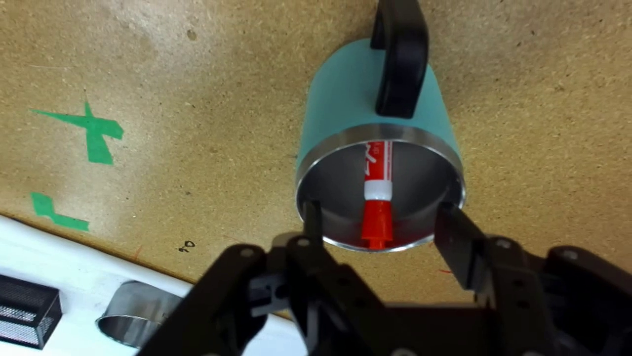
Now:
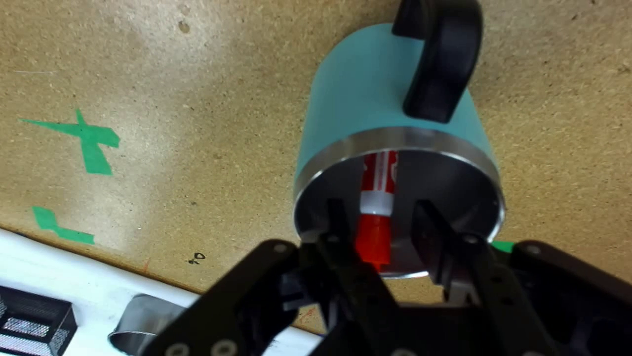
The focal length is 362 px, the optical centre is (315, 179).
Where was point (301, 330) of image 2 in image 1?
[282, 318]
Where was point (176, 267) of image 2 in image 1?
[166, 255]
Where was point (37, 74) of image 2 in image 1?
[52, 69]
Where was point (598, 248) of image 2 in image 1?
[546, 242]
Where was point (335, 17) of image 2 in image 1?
[323, 33]
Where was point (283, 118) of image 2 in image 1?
[274, 118]
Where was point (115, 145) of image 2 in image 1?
[119, 137]
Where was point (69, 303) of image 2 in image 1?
[56, 290]
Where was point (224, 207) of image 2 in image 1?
[216, 198]
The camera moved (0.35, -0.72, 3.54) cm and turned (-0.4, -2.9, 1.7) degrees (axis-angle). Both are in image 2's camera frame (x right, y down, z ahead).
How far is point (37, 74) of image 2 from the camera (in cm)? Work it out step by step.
Match in image 1: (52, 69)
Lens distortion: small
Corrected for the turn = (52, 69) rotated by (0.4, 2.9, -1.7) degrees = (75, 77)
Parallax in x = 75 - 37 = 38 px
Pixels from centre = 75 - 315 = -240 px
Depth = (focal length * move right - pixels from centre * move ahead) / parallax = (362 * 0.35 - (-240) * 3.54) / 38 = (126.7 - (-849.6)) / 38 = 976.3 / 38 = 25.7 cm
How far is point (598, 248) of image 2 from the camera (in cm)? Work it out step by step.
Match in image 1: (546, 242)
Lens distortion: small
Corrected for the turn = (546, 242) rotated by (0.4, 2.9, -1.7) degrees = (574, 234)
Parallax in x = 574 - 598 = -24 px
Pixels from centre = 574 - 315 = 259 px
Depth = (focal length * move right - pixels from centre * move ahead) / parallax = (362 * 0.35 - 259 * 3.54) / (-24) = (126.7 - 916.86) / (-24) = -790.16 / (-24) = 32.9 cm
